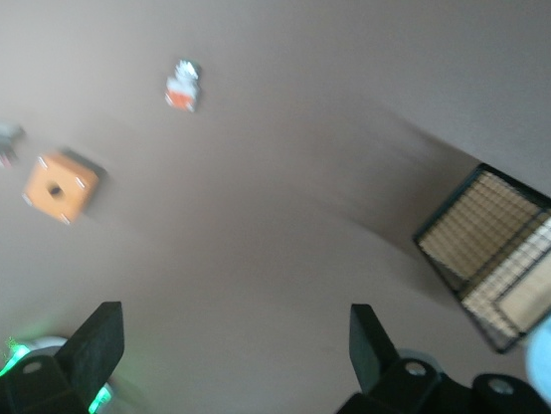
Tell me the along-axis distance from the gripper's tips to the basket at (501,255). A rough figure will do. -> 286 millimeters
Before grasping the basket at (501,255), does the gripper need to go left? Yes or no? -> no
